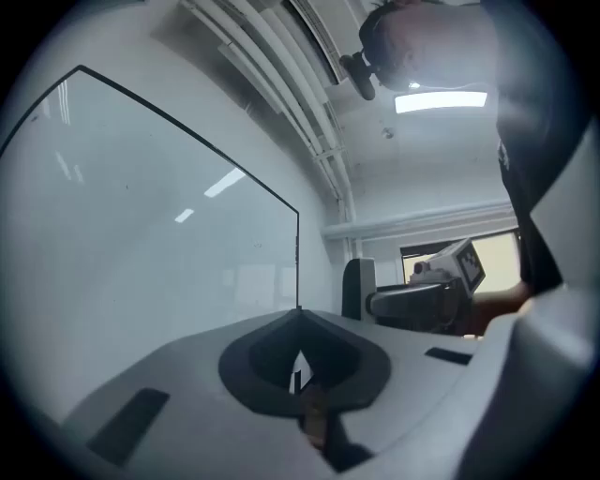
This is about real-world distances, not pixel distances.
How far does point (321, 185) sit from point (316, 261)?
1460 millimetres

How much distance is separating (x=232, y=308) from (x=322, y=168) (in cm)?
190.5

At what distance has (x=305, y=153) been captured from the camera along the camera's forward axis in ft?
6.612

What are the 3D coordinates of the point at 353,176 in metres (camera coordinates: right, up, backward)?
(1.032, 1.208, -2.473)

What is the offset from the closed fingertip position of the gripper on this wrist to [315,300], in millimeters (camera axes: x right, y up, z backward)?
(189, -712, -1584)

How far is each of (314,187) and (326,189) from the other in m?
0.638

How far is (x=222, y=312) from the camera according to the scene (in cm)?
38.4

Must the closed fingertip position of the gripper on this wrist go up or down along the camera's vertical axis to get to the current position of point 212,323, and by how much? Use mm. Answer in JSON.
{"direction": "down", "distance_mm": 198}

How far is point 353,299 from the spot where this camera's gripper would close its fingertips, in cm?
6.7

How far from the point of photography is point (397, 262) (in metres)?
2.031

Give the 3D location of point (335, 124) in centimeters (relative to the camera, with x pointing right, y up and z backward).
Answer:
(45.5, 149.1, -149.4)

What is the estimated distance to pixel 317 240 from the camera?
199.4 centimetres

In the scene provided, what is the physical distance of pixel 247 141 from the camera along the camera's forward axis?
975 millimetres

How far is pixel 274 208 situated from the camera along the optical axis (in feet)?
2.295

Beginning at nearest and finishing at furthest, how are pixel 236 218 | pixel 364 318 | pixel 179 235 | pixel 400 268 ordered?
pixel 364 318 → pixel 179 235 → pixel 236 218 → pixel 400 268

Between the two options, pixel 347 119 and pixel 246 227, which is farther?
pixel 347 119

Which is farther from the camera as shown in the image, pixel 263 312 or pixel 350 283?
pixel 263 312

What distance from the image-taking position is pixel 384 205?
2124 mm

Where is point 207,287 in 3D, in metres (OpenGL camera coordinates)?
(-0.269, -0.139, -0.360)

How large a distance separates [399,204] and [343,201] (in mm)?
963

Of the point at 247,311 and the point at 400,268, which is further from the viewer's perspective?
the point at 400,268

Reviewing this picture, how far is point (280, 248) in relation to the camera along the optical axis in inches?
27.76

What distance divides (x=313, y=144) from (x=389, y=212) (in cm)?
158.3

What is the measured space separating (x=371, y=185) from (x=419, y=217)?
1.083 meters

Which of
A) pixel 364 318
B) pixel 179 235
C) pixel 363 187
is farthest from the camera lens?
pixel 363 187

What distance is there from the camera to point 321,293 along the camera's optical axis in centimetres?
186.5

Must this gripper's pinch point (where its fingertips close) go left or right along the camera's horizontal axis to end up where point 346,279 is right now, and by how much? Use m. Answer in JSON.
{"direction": "right", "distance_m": 0.046}
